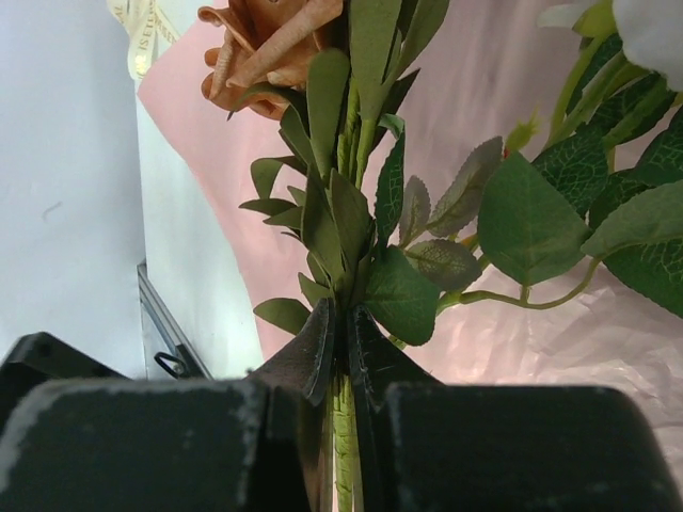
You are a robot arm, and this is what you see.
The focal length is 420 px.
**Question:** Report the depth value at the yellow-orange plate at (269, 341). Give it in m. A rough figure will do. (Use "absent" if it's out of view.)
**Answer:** absent

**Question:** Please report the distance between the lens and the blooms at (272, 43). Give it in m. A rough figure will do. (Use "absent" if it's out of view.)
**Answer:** 0.12

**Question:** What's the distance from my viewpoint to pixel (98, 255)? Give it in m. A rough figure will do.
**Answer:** 0.68

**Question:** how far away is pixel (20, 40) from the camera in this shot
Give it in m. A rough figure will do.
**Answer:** 0.50

